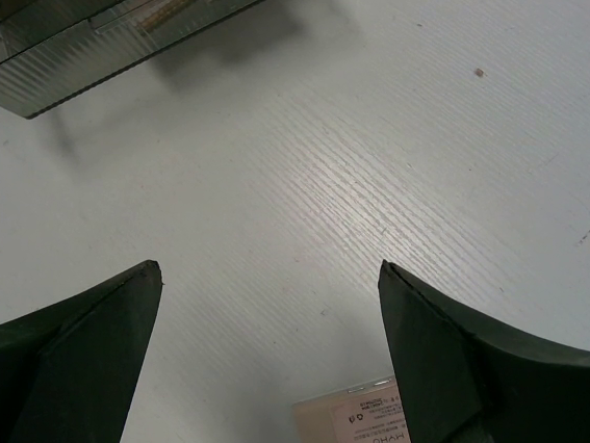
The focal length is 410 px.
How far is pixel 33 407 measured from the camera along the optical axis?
0.242 feet

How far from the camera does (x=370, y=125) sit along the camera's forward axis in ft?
0.954

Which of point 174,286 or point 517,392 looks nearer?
point 517,392

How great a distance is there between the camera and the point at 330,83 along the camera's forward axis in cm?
30.1

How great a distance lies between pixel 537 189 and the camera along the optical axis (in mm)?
266

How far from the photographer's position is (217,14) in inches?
10.08

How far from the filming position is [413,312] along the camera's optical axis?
0.112 meters

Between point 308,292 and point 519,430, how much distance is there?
21.6 centimetres

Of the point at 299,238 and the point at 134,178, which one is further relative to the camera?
the point at 134,178

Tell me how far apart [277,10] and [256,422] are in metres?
0.303

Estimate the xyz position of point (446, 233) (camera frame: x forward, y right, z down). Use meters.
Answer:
(0.270, 0.100, 0.008)

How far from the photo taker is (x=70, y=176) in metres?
0.322

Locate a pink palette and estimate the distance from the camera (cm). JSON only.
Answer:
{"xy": [364, 433], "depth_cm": 24.8}

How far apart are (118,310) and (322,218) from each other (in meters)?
0.188

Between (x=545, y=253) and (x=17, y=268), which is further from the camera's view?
(x=17, y=268)

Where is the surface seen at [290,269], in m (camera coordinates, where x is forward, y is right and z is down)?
(0.282, -0.003, 0.033)

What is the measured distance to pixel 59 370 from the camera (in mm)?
82

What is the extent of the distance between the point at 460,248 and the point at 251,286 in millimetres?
142
